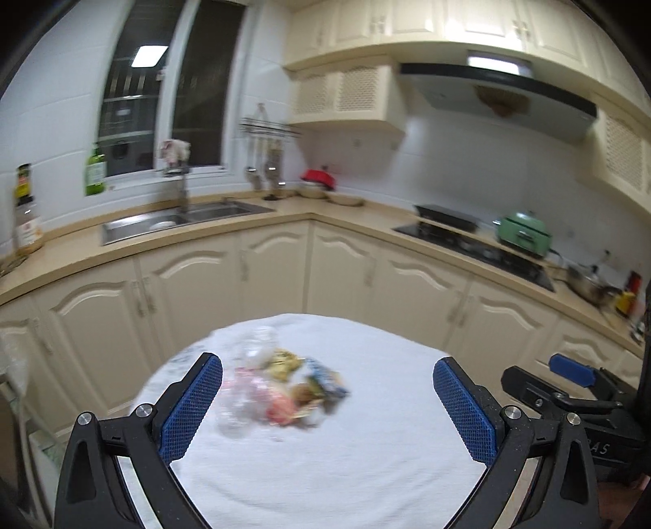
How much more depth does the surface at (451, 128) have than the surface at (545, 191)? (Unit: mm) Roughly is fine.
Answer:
About 230 mm.
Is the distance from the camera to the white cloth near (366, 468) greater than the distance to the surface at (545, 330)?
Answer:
Nope.
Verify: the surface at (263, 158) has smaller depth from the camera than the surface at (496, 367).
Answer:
Nope.
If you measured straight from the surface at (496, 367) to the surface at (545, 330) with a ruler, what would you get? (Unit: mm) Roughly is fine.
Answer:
About 299 mm.
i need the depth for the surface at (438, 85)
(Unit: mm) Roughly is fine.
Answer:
About 988 mm.
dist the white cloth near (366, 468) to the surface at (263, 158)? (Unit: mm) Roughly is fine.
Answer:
About 1807 mm.
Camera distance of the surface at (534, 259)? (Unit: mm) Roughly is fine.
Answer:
About 929 mm.
